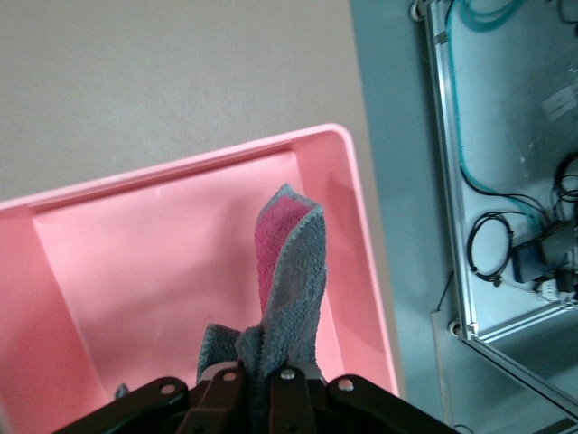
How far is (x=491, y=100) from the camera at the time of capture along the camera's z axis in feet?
3.377

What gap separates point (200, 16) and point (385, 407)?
303 millimetres

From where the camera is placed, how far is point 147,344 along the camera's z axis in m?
0.312

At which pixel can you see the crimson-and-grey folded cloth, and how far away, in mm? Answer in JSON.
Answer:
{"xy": [287, 271], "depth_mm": 148}

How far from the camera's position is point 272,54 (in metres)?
0.302

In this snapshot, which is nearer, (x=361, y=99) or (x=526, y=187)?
(x=361, y=99)

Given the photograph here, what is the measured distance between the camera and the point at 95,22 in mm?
265

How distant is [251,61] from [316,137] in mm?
99

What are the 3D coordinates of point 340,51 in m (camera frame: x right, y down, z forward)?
(0.044, -0.151, 0.315)

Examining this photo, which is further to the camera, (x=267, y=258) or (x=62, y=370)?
(x=62, y=370)

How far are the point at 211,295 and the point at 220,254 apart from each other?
39 mm

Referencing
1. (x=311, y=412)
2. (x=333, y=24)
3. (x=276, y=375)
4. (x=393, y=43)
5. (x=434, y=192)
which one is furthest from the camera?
(x=434, y=192)

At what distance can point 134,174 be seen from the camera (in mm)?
226

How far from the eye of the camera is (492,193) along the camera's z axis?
109.6 centimetres

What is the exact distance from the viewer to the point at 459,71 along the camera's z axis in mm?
994

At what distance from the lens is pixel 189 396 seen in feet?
0.357

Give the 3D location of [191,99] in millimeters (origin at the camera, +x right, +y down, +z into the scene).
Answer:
(-83, -100, 292)

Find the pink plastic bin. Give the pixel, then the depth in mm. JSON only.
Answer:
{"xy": [135, 262], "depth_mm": 299}

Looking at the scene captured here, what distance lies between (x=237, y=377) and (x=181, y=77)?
25.1cm
